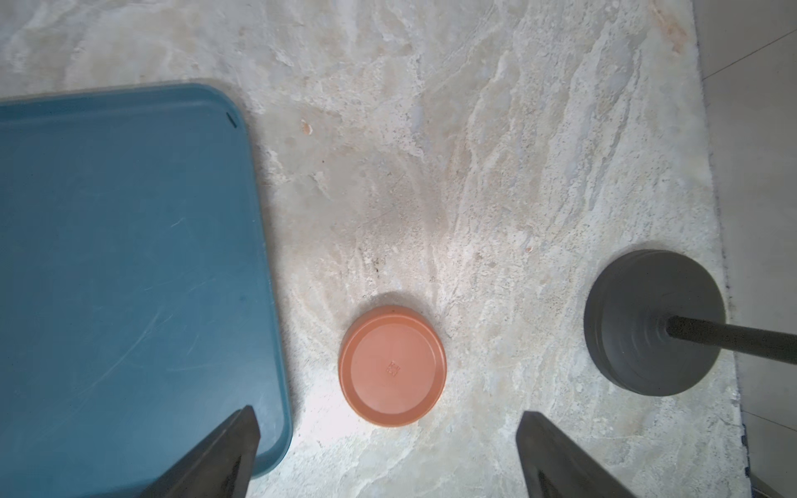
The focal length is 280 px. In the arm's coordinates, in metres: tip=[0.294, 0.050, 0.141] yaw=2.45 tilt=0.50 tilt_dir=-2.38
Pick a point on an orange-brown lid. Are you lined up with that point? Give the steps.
Orange-brown lid: at (392, 367)
Where the gripper would land: (378, 342)
Error right in the picture ≈ 0.010 m
Error up in the picture ≈ -0.017 m
Picture right, in the arm's axes = (cos(yaw), sin(yaw)) = (cos(2.45), sin(2.45)) = (-0.770, 0.638)
Picture up, in the arm's axes = (-sin(yaw), cos(yaw)) = (-0.638, -0.770)
Move = error right * picture right + error up * picture up = 0.010 * (-0.770, 0.638) + (-0.017) * (-0.638, -0.770) = (0.003, 0.019) m
Goal = tip + move = (0.294, 0.050) + (0.003, 0.019) = (0.297, 0.069) m
Length of the move = sqrt(0.003^2 + 0.019^2) = 0.019 m
Lined up (within 0.02 m)? 0.019 < 0.02, so yes
